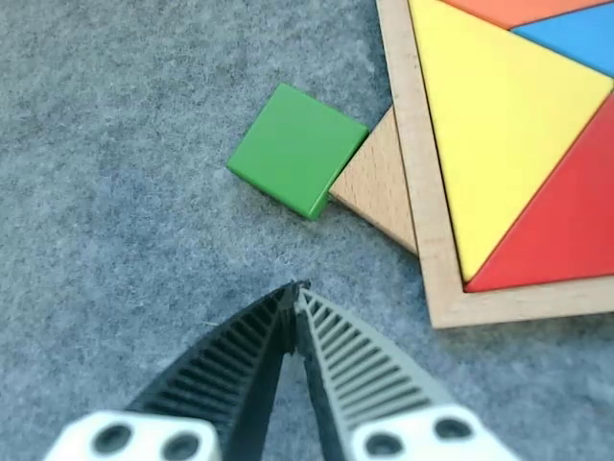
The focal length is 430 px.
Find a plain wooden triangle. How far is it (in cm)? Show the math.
Location: (369, 186)
Opposite edges: (330, 193), (405, 180)
Size in pixels = √((405 − 330)² + (193 − 180)²) = 76 px
Physical size ≈ 2.3 cm
Distance from the camera = focal length × physical size / size in pixels = 430 × 2.3 / 76 = 13.0 cm
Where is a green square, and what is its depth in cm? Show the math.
Location: (299, 143)
Opposite edges: (269, 194), (324, 104)
Size in pixels = √((324 − 269)² + (194 − 104)²) = 105 px
Physical size ≈ 3.4 cm
Distance from the camera = focal length × physical size / size in pixels = 430 × 3.4 / 105 = 13.9 cm
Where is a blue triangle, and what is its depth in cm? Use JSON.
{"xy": [580, 36], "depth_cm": 12.2}
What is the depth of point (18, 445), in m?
0.161
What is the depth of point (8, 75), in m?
0.199
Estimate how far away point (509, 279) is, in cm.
11.8
